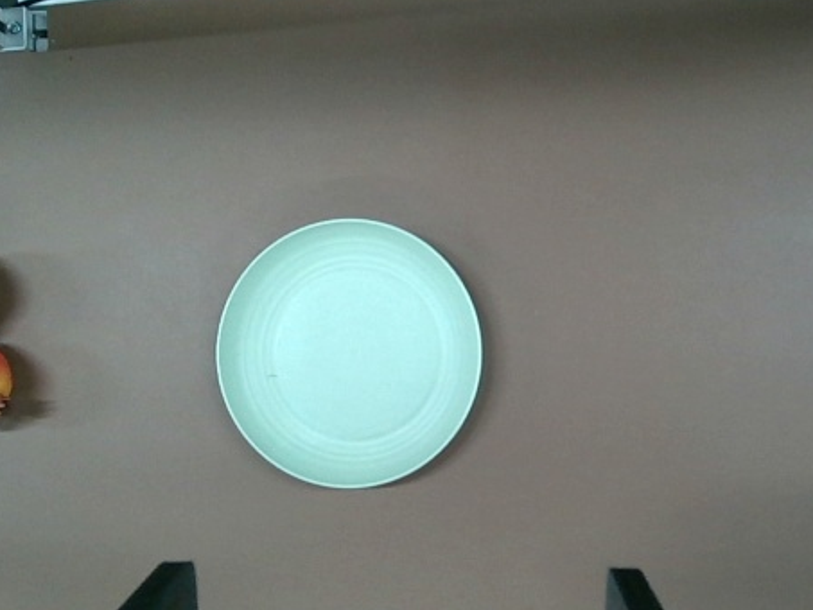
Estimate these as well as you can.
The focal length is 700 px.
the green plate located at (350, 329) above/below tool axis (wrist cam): 0.7 cm up
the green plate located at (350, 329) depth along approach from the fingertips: 44.3 cm
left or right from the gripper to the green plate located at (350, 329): left
